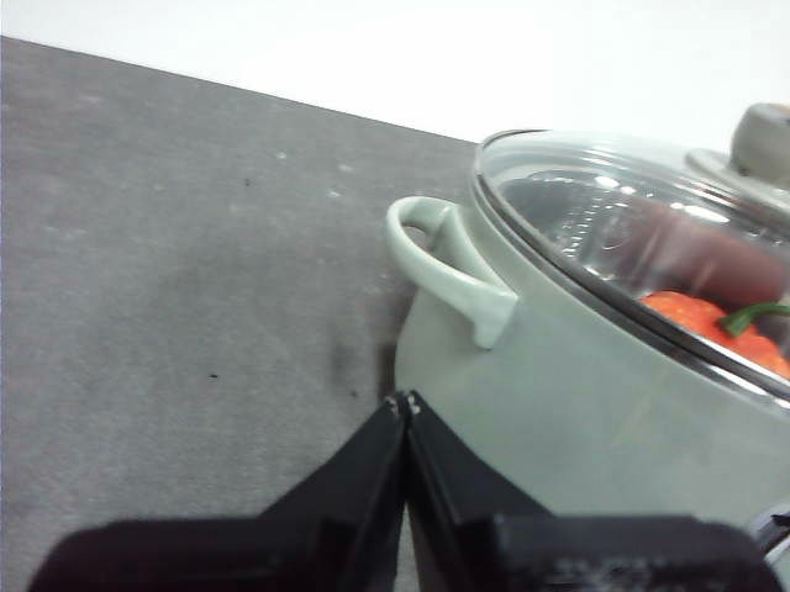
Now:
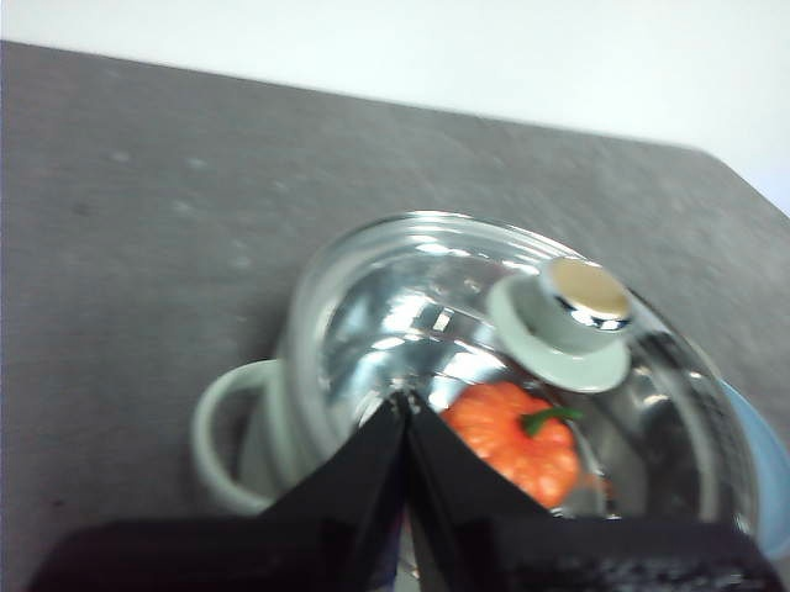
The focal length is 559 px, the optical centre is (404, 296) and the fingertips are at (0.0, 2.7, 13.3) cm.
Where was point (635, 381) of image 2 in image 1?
out of view
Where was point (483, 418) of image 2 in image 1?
[676, 310]
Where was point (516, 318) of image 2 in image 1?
[726, 164]
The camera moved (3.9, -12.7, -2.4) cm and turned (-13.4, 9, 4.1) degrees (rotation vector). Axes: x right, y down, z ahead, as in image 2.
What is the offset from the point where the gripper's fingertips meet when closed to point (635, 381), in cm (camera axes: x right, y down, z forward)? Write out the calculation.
Same point in image 1: out of view, so can't triangulate
Estimated depth ~ 34.7 cm
Right of the camera ~ 14.2 cm
Down from the camera ~ 5.2 cm
From the fingertips = (right, down, depth) - fingertips = (14.2, 5.2, 34.7) - (0.0, 2.7, 13.3) = (14.2, 2.5, 21.4) cm
Between the fingers? no
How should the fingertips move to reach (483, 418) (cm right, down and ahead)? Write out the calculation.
Same point in image 1: (676, 310)
Lens distortion: small
Corrected for the turn = (676, 310) rotated by (13.4, -9, -4.1) degrees = (575, 165)
Shift in y = 165 - 418 = -253 px
Pixels from centre = 165 - 296 = -131 px
Depth = (focal length * move down - pixels from centre * move ahead) / shift = (559 * (-12.7) - (-131) * (-2.4)) / (-253) = (-7099.3 - 314.4) / (-253) = -7413.7 / (-253) = 29.3 cm
Right of the camera = (x - centre x) * depth / focal length = (483 - 404) * 29.3 / 559 = 4.1 cm
Down from the camera = (y - centre y) * depth / focal length = (418 - 296) * 29.3 / 559 = 6.4 cm
From the fingertips = (right, down, depth) - fingertips = (4.1, 6.4, 29.3) - (0.0, 2.7, 13.3) = (4.1, 3.7, 16.0) cm
Between the fingers? no
